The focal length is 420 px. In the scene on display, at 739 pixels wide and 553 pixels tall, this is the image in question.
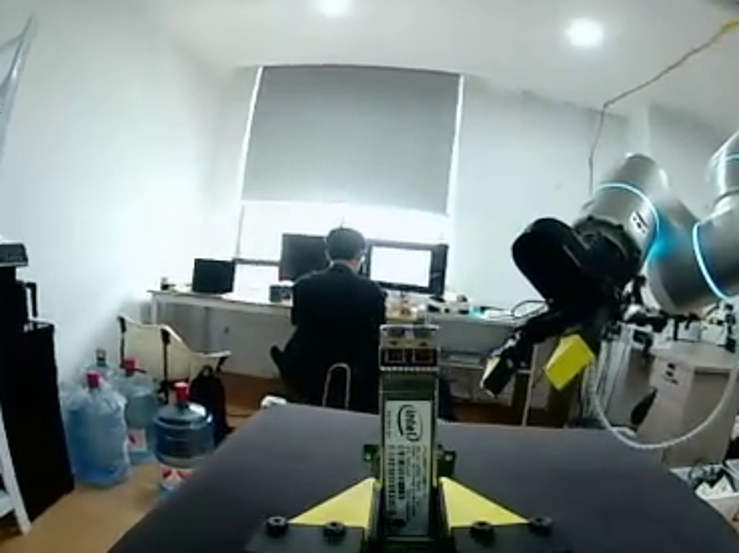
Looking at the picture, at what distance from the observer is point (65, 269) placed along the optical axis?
1813 millimetres

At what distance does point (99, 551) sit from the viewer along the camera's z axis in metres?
0.99

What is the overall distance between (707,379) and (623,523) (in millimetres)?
1677

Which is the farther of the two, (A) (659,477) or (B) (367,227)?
(B) (367,227)

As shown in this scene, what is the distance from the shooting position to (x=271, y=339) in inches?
127.66

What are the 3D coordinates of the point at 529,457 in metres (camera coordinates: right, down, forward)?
(0.242, 0.273, 0.563)

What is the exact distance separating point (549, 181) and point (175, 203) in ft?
9.10

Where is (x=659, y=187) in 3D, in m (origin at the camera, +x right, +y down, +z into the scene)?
(0.354, -0.122, 0.425)

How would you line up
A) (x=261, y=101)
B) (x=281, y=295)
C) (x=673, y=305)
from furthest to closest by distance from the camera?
(x=261, y=101), (x=281, y=295), (x=673, y=305)

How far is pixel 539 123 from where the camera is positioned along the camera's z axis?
2.94 meters

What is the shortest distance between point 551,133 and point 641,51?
104.9cm

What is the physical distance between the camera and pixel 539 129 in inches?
116.01

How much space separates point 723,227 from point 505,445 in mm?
459

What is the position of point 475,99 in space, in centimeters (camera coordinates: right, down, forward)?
(78.5, -138.9, 298.7)

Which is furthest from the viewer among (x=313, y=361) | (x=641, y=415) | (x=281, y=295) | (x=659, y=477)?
(x=281, y=295)

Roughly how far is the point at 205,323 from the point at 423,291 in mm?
1824

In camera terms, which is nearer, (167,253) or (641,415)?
(641,415)

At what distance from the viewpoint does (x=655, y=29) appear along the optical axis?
170.8 centimetres

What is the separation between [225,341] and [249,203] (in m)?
1.13

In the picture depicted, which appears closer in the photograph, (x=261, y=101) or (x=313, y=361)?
(x=313, y=361)

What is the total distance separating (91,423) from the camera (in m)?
1.41

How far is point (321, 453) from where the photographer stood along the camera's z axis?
1.791 ft

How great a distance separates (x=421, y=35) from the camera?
251.0 cm
